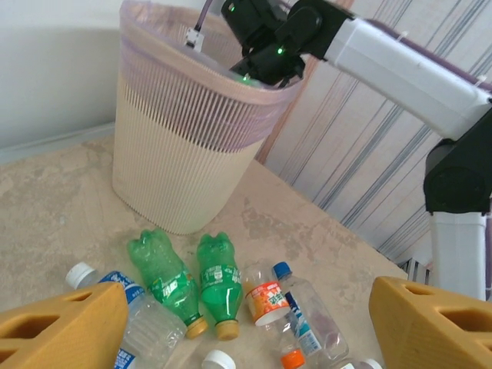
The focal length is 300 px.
Input: Before grasping the bottle located at x=219, y=272, should you move the gripper right? Reply YES or NO.
Output: NO
Input: If I wanted my jaws lined up with the blue cap, how far would I slide sideways (centimeters)? Reply in plain English.
Output: The horizontal offset in the image from the tool tip to the blue cap is 6.4 centimeters right.
Input: Report the distance the bottle located at x=219, y=272 lies ahead of the fingertips along the gripper's heading. (Unit: centimeters) Reply in plain English.
Output: Looking down the gripper's axis, the fingertips are behind the bottle located at x=219, y=272 by 26.3 centimeters.
Input: Teleop check — nudging the hand 57 centimeters forward, would it still be short of the blue cap? Reply YES or NO.
Output: NO
